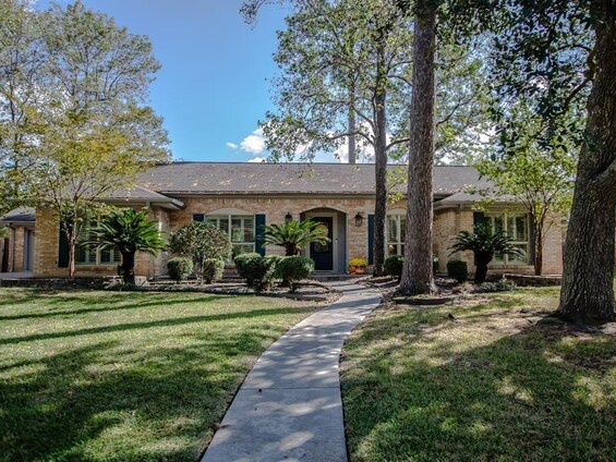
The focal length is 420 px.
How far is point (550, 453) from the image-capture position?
2.54 meters

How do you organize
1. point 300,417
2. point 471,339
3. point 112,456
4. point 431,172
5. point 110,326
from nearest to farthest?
point 112,456
point 300,417
point 471,339
point 110,326
point 431,172

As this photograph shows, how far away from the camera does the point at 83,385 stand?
3782mm

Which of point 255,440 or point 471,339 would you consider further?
point 471,339

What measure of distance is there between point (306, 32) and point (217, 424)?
12941 mm

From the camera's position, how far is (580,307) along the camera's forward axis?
604cm

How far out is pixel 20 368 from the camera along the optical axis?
428 cm

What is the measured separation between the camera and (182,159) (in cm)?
2099

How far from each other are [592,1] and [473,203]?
1104 centimetres

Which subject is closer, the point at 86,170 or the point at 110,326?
the point at 110,326

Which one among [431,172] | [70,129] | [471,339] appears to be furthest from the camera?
[70,129]

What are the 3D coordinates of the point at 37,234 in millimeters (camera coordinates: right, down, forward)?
(-9406, 132, 14950)

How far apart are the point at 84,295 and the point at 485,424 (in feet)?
32.7

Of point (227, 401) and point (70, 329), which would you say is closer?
point (227, 401)

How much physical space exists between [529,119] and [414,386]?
4.04 metres

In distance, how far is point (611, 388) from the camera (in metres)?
3.61

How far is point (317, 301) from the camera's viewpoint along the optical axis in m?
9.47

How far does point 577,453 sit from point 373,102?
13070 mm

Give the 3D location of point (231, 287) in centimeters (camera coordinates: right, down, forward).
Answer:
(-217, 160, 1203)

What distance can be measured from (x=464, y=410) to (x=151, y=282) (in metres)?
12.1

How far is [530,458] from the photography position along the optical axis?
8.19ft

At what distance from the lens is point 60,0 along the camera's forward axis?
22.9 metres

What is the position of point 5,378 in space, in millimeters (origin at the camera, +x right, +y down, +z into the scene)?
(-2797, 1370, 3991)
